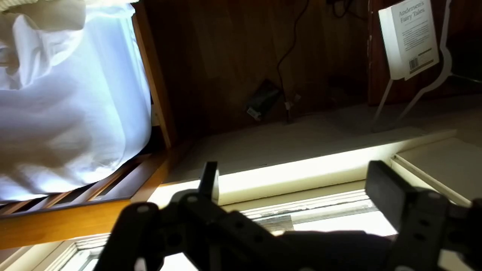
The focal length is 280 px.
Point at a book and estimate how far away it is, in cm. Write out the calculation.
Location: (407, 17)
Opposite edges: (384, 43), (435, 34)
Apparent size = √((435 − 384)² + (43 − 34)²) = 52 px
Actual size ≈ 13.6 cm
Distance from the camera = focal length × actual size / apparent size = 280 × 13.6 / 52 = 73.2 cm
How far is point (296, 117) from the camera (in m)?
1.278
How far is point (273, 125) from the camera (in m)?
1.242
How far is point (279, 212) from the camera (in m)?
0.708
